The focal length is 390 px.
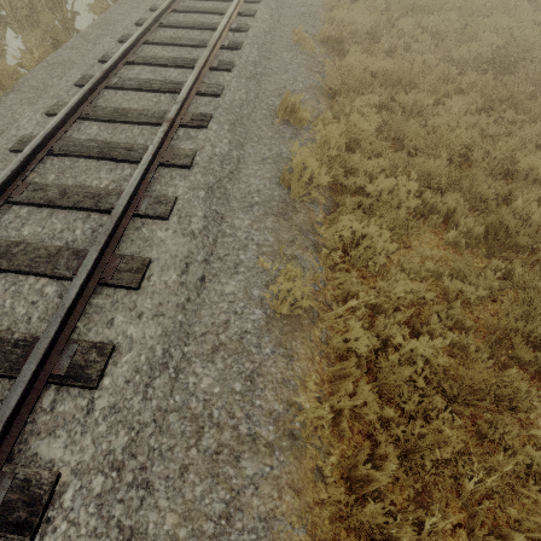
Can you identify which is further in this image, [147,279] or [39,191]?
[39,191]

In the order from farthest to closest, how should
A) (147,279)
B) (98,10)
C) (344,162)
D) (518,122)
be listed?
(98,10) > (518,122) > (344,162) > (147,279)

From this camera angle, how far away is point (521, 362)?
150 inches

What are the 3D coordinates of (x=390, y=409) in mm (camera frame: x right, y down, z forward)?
(1050, 1231, 3522)

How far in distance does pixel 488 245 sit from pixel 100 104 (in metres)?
5.98

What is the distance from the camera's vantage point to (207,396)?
10.5 ft

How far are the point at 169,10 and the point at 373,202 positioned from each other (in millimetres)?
7201

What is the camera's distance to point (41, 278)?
3.69 meters

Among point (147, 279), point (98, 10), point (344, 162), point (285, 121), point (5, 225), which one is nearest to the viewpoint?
point (147, 279)

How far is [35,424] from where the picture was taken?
2821mm

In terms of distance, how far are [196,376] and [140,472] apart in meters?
0.82

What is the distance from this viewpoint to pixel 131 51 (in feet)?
23.3

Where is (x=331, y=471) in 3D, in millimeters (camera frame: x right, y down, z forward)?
(489, 1652, 3255)

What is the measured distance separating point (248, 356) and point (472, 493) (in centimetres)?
218

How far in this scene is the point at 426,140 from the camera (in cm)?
615

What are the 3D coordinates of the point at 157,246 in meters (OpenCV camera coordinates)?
(-1.21, -0.25, 4.03)

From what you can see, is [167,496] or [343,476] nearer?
[167,496]

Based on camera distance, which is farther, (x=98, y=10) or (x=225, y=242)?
(x=98, y=10)

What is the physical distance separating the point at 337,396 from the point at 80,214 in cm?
337

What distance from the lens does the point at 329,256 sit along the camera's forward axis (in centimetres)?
462

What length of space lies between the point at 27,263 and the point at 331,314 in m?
3.10

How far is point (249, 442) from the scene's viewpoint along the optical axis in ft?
9.82

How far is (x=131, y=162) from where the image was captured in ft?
16.2
